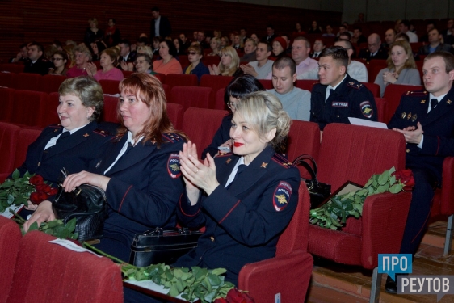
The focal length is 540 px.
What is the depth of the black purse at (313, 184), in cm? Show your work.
Edge pixels: (302, 154), (322, 202)
Real size ≈ 25.2 cm
Size in pixels = sqrt((322 - 302)^2 + (202 - 154)^2) = 52 px
Depth = focal length * real size / size in pixels = 540 * 25.2 / 52 = 261.7 cm
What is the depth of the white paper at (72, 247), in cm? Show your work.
Edge pixels: (54, 239), (102, 256)
Real size ≈ 13.1 cm
Size in pixels = sqrt((102 - 54)^2 + (256 - 239)^2) = 51 px
Depth = focal length * real size / size in pixels = 540 * 13.1 / 51 = 138.7 cm
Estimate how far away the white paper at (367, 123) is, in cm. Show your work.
Edge pixels: (348, 120), (386, 125)
Real size ≈ 21.9 cm
Size in pixels = sqrt((386 - 348)^2 + (125 - 120)^2) = 38 px
Depth = focal length * real size / size in pixels = 540 * 21.9 / 38 = 311.2 cm
